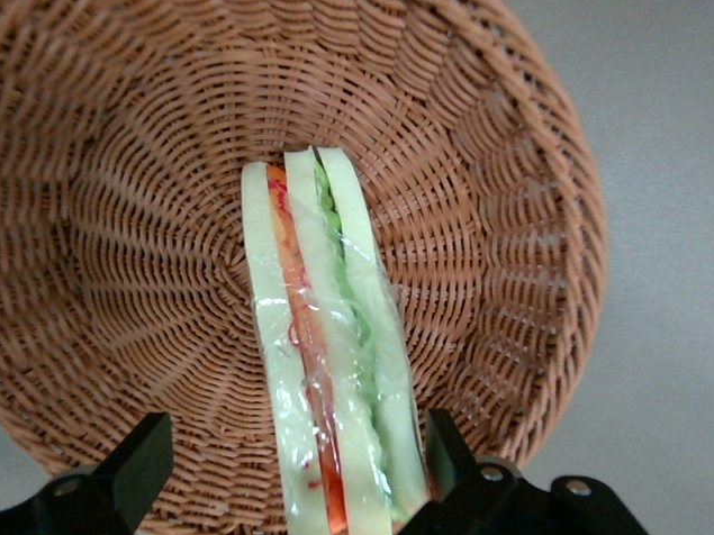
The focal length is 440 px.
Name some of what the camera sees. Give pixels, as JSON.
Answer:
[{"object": "clear-wrapped triangular sandwich", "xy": [330, 370]}]

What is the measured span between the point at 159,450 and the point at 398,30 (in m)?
0.174

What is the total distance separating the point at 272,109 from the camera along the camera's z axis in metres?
0.206

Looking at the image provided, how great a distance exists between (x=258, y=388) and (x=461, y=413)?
0.366ft

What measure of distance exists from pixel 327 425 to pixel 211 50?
0.171 meters

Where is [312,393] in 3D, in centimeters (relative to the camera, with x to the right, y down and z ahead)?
(-1.4, 4.1, 14.0)

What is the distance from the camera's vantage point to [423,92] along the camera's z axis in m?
0.192

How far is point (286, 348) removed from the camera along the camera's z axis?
144 mm

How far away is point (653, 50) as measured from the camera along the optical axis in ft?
0.656

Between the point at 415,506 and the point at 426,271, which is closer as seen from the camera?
the point at 415,506

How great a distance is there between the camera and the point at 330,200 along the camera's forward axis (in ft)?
0.549

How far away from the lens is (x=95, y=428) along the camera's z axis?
9.19 inches

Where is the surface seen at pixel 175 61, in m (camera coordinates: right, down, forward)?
(-0.083, -0.095, 0.201)

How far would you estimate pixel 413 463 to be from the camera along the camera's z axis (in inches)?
5.49

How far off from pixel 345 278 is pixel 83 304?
0.168 m

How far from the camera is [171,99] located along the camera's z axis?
0.680ft

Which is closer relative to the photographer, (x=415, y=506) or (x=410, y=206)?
(x=415, y=506)
